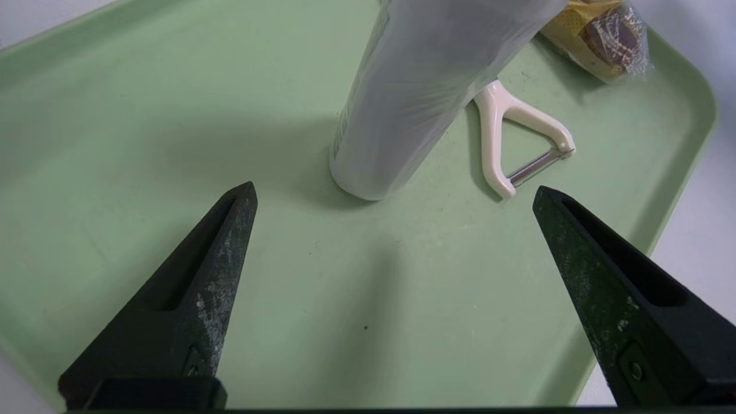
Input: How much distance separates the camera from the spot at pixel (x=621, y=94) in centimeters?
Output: 25.5 centimetres
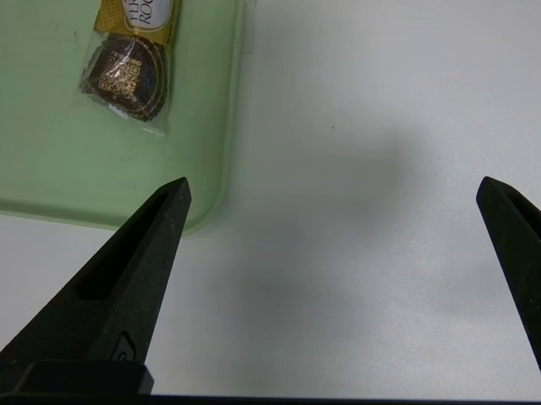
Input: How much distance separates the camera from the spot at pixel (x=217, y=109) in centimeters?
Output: 21.9 centimetres
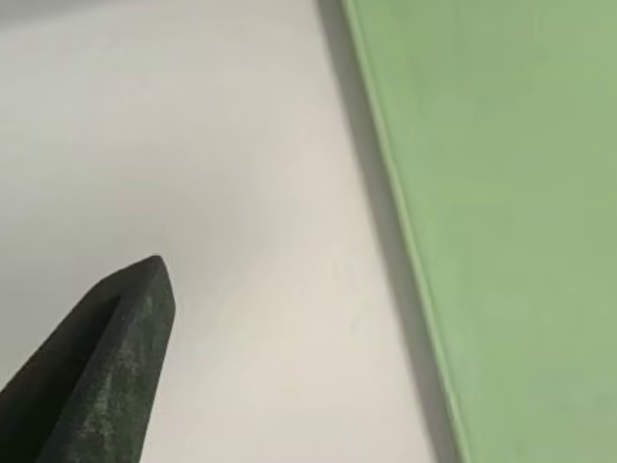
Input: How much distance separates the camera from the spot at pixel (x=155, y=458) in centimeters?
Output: 29.0 centimetres
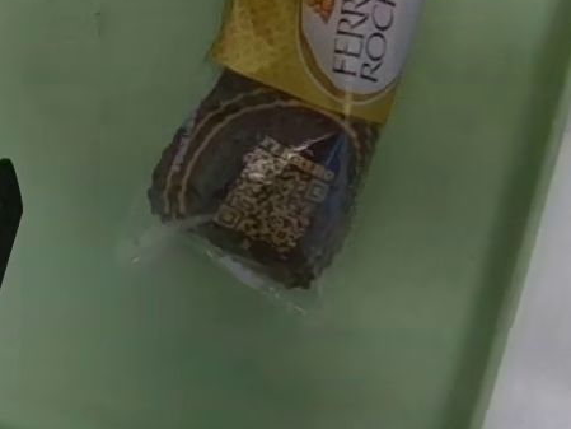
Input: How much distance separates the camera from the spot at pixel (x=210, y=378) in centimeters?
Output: 20.5 centimetres
